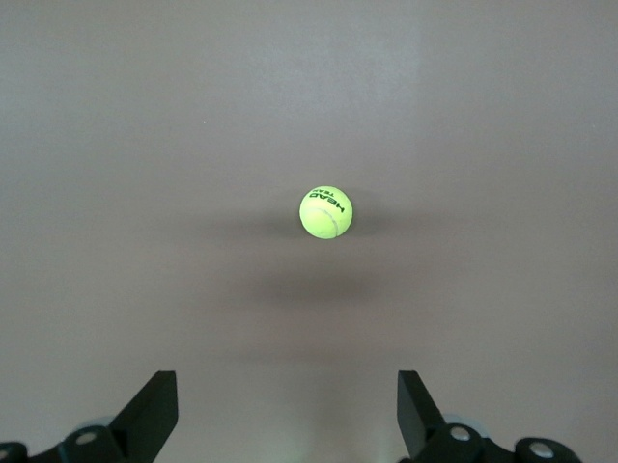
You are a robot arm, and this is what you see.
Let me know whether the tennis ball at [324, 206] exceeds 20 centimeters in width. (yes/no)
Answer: No
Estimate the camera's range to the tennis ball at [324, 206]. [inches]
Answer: Approximately 17.6 inches
